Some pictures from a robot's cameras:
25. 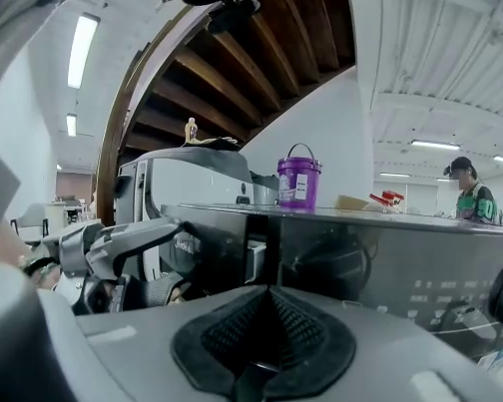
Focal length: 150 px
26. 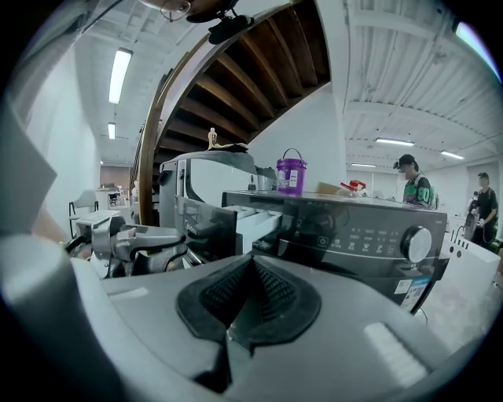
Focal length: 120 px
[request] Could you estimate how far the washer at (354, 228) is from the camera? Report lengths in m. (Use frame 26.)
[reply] 0.17 meters
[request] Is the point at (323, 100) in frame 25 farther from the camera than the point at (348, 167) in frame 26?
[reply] no
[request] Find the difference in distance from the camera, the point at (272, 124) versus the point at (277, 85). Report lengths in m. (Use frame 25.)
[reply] 0.33 meters
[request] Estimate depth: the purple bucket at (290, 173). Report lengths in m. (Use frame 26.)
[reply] 0.58 meters
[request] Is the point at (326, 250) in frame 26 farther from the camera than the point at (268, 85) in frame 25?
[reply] no
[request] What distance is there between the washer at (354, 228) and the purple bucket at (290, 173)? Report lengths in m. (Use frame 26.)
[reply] 0.44 meters
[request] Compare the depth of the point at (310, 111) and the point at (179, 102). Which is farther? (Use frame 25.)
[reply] the point at (310, 111)
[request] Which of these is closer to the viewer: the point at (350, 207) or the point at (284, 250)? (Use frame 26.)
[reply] the point at (350, 207)
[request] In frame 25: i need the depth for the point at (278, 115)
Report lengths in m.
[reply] 1.63 meters
